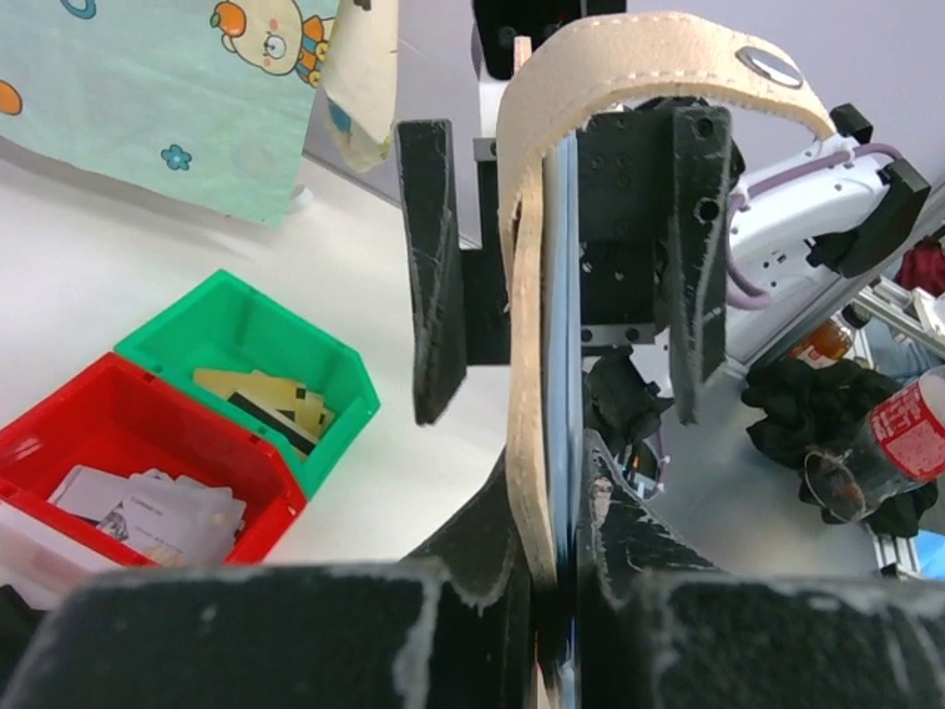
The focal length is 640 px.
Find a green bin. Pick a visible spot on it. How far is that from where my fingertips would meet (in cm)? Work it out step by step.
Where the fingertips would meet: at (557, 436), depth ≈ 14.9 cm
Green bin: at (226, 328), depth ≈ 58.1 cm
Forward = object depth − fingertip depth = 58.1 − 14.9 = 43.2 cm
Right of the fingertips ≈ -30.8 cm
Down from the fingertips ≈ -4.4 cm
Distance = √(forward² + right² + down²) = √(43.2² + (-30.8)² + (-4.4)²) = 53.2 cm
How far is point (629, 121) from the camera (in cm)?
24.5
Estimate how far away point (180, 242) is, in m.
0.644
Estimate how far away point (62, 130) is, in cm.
54.8
